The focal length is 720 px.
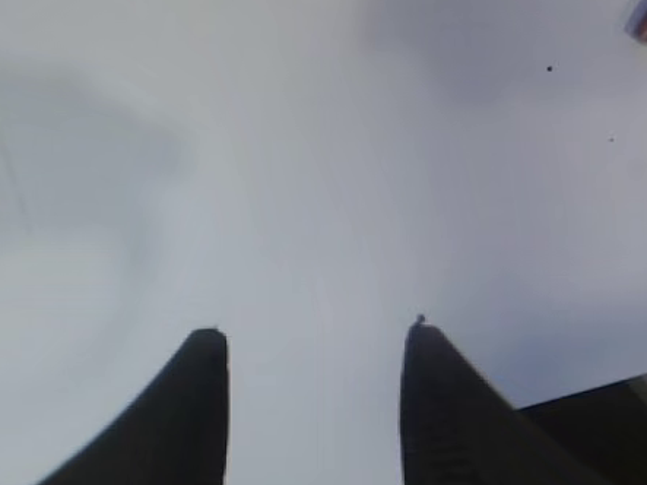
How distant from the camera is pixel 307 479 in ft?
1.02

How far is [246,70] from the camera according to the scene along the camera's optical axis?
0.29 metres

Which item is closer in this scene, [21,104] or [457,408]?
[457,408]

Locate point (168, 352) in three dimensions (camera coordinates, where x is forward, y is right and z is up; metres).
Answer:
(0.295, -0.063, -0.045)

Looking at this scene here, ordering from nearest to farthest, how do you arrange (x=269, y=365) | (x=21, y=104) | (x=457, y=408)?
(x=457, y=408) < (x=21, y=104) < (x=269, y=365)

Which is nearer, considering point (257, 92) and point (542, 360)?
point (257, 92)

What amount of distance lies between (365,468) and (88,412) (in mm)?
117

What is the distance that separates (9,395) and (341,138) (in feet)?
0.55

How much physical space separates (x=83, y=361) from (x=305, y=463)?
101 millimetres

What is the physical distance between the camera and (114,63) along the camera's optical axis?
279 millimetres

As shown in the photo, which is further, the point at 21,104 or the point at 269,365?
the point at 269,365

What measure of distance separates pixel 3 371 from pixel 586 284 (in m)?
0.24

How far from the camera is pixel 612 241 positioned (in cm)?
32.0

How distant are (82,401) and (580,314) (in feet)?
0.70

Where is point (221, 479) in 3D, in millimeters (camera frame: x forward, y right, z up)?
(115, -16, -37)

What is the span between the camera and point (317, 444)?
309 mm

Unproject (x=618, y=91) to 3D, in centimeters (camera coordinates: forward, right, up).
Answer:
(31.3, 12.7, 6.6)

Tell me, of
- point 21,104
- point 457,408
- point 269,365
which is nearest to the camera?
point 457,408

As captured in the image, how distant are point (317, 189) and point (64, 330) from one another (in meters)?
0.12

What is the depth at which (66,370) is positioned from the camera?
289 millimetres

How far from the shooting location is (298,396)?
0.30 meters

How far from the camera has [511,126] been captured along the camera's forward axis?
0.31m

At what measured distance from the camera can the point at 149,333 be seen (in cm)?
29.3
